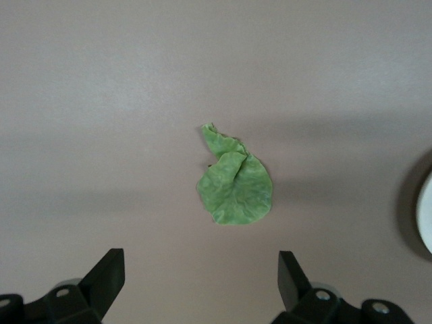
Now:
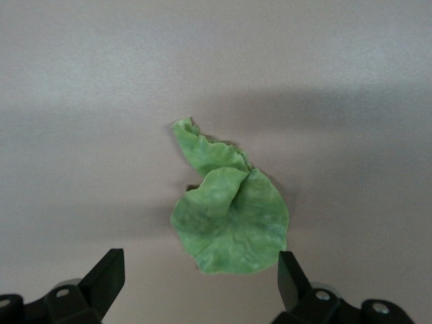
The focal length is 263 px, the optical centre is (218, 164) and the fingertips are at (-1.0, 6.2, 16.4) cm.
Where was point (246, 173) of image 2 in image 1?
[245, 156]
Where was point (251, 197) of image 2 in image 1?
[248, 172]
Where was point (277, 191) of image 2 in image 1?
[264, 168]
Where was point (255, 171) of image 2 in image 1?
[250, 156]
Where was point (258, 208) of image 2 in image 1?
[252, 180]
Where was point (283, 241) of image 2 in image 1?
[268, 203]
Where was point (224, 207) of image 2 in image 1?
[231, 177]
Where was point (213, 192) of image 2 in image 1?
[225, 167]
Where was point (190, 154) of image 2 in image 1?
[211, 145]
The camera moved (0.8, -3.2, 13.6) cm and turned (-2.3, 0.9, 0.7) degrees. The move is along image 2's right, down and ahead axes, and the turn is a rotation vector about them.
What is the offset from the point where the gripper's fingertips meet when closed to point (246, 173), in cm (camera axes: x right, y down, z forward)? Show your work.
In image 1: (245, 156)
Lens distortion: small
Without the rotation = (245, 156) rotated by (2.3, -0.9, -0.7) degrees = (241, 145)
Shift in y = 145 - 173 = -28 px
Pixels from centre = 145 - 164 = -19 px
Depth = (focal length * move down - pixels from centre * move ahead) / shift = (263 * (-3.2) - (-19) * 13.6) / (-28) = (-841.6 - (-258.4)) / (-28) = -583.2 / (-28) = 20.8 cm
Right of the camera = (x - centre x) * depth / focal length = (246 - 218) * 20.8 / 263 = 2.2 cm
Down from the camera = (y - centre y) * depth / focal length = (173 - 164) * 20.8 / 263 = 0.7 cm
Offset = (right, down, depth) - fingertips = (2.2, 0.7, 20.8) - (-1.0, 6.2, 16.4) = (3.2, -5.5, 4.4) cm
Between the fingers? no
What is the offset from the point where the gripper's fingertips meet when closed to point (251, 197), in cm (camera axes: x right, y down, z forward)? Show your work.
In image 1: (248, 172)
Lens distortion: small
Without the rotation = (248, 172) rotated by (2.3, -0.9, -0.7) degrees = (244, 161)
Shift in y = 161 - 197 = -36 px
Pixels from centre = 161 - 164 = -3 px
Depth = (focal length * move down - pixels from centre * move ahead) / shift = (263 * (-3.2) - (-3) * 13.6) / (-36) = (-841.6 - (-40.8)) / (-36) = -800.8 / (-36) = 22.2 cm
Right of the camera = (x - centre x) * depth / focal length = (251 - 218) * 22.2 / 263 = 2.8 cm
Down from the camera = (y - centre y) * depth / focal length = (197 - 164) * 22.2 / 263 = 2.8 cm
Offset = (right, down, depth) - fingertips = (2.8, 2.8, 22.2) - (-1.0, 6.2, 16.4) = (3.8, -3.4, 5.8) cm
Between the fingers? no
